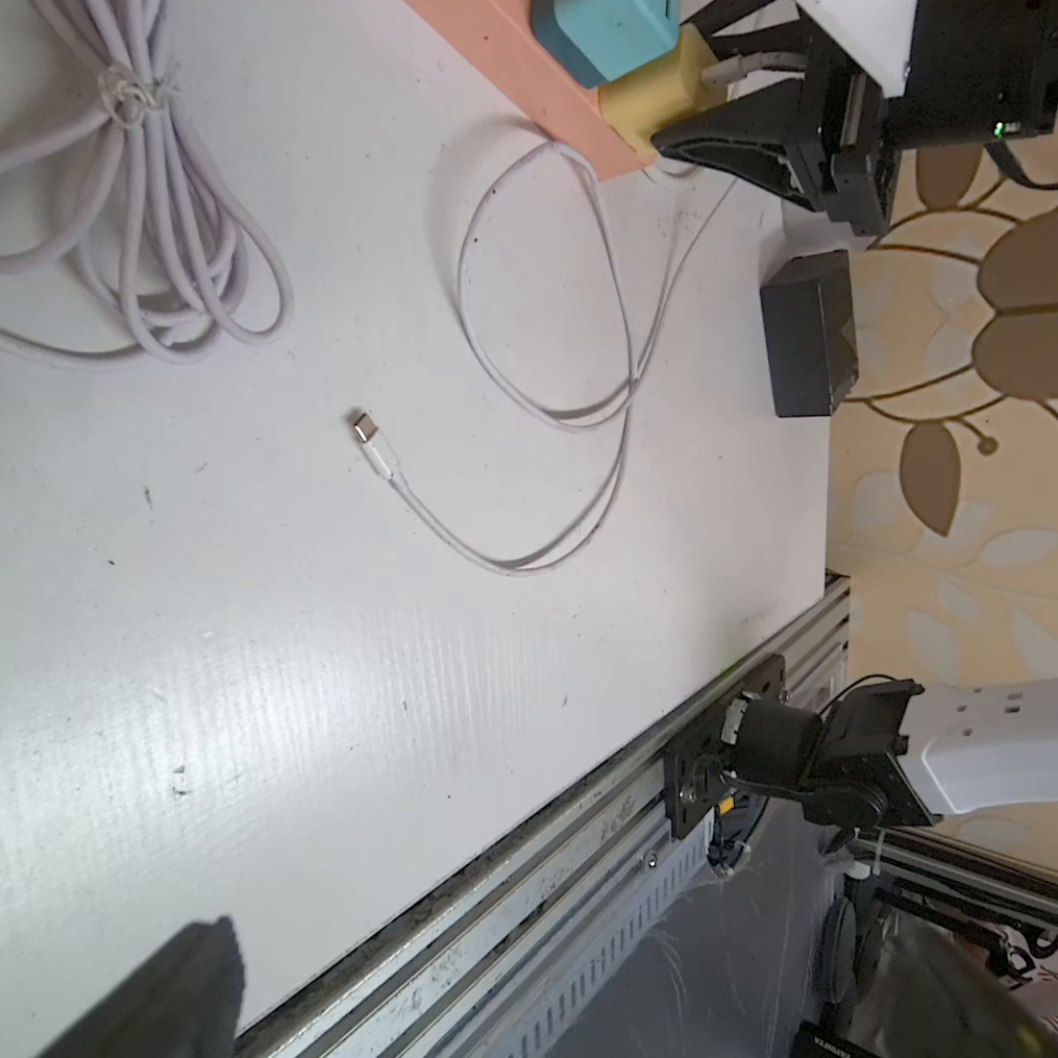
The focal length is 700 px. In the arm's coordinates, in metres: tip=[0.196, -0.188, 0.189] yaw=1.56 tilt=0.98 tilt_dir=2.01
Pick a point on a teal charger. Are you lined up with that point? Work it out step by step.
Teal charger: pixel (603, 17)
Going straight down, the gripper lands at: (72, 715)
Gap right in the picture ≈ 0.160 m
Gap up in the picture ≈ 0.225 m
Picture right, in the arm's axes = (cos(yaw), sin(yaw)) = (cos(1.56), sin(1.56)) = (0.011, 1.000)
Picture up, in the arm's axes = (-sin(yaw), cos(yaw)) = (-1.000, 0.011)
Move = gap right × picture right + gap up × picture up = 0.160 × (0.011, 1.000) + 0.225 × (-1.000, 0.011) = (-0.223, 0.162) m
New position = tip + move = (0.196, -0.188) + (-0.223, 0.162) = (-0.027, -0.026) m
Length of the move = √((-0.223)² + 0.162²) = 0.276 m
Lined up (within 0.02 m)? 0.276 ≥ 0.02, so no
